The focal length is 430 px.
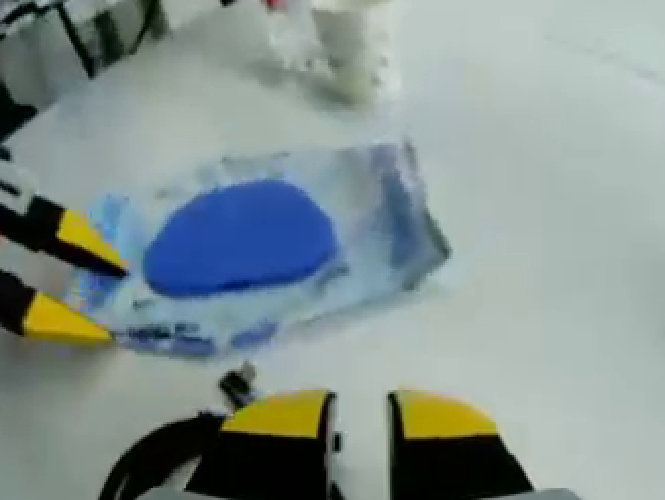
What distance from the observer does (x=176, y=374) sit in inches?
7.88

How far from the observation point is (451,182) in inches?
9.70

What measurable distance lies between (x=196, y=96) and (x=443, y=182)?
0.862 ft

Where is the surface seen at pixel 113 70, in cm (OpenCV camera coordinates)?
(-30.7, -23.8, 50.4)

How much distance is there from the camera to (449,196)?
9.48 inches

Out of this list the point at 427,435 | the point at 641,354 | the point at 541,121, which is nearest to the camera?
the point at 427,435

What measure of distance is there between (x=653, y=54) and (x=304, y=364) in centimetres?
41.7

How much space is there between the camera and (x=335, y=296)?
213 millimetres

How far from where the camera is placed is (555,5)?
0.40 metres

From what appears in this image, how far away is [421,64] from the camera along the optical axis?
344 mm

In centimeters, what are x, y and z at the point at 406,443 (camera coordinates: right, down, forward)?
(1.5, 4.1, 8.3)

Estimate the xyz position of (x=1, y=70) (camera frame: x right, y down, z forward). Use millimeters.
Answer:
(-1397, -687, 1286)

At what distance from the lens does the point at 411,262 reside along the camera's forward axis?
0.21 metres

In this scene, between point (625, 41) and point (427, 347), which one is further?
point (625, 41)

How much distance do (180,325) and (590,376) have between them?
7.85 inches

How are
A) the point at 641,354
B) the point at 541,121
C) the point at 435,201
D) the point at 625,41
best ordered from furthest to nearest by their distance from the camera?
the point at 625,41 > the point at 541,121 > the point at 435,201 > the point at 641,354

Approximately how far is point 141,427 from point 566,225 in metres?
0.24

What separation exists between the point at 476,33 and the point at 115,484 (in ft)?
1.47

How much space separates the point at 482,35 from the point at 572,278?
0.28m

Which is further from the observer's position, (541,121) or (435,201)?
(541,121)

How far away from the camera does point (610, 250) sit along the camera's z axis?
0.19 meters

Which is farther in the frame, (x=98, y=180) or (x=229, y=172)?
(x=98, y=180)

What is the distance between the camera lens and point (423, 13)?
0.42 meters
